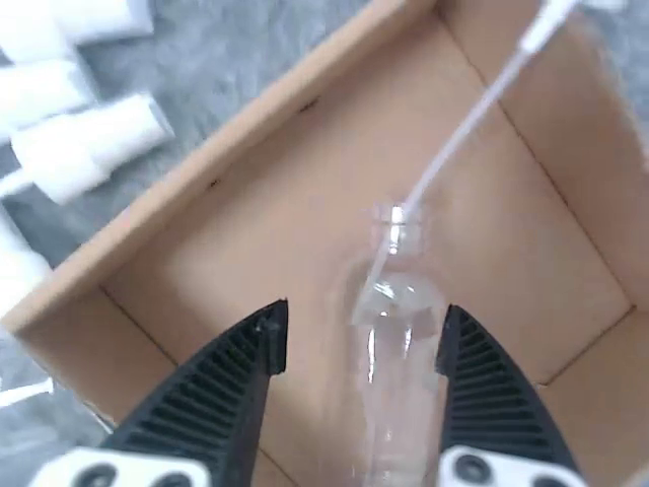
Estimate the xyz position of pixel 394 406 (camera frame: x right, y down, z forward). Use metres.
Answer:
(0.025, 0.066, 0.187)

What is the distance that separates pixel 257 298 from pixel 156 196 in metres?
0.07

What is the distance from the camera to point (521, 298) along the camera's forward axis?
0.615 ft

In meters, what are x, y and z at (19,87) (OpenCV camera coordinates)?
(-0.097, -0.049, 0.141)

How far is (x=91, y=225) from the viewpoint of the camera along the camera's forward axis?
163mm

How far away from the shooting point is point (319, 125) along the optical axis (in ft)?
0.55

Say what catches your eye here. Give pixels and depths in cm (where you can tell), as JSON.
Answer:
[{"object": "cardboard box", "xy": [202, 174]}, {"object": "bottle", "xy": [391, 387], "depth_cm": 18.6}]

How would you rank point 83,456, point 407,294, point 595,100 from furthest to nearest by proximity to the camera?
point 407,294 > point 595,100 > point 83,456

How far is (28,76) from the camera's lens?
143mm

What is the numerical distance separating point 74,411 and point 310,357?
90 mm

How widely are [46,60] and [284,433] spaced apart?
15.8 cm

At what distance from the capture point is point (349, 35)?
0.379ft

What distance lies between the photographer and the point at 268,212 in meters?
0.17

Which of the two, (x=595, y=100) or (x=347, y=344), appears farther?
(x=347, y=344)

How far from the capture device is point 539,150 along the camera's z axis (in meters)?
0.17

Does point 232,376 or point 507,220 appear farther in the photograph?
point 507,220

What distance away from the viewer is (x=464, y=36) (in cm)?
16.4

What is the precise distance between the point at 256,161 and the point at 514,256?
0.11 metres
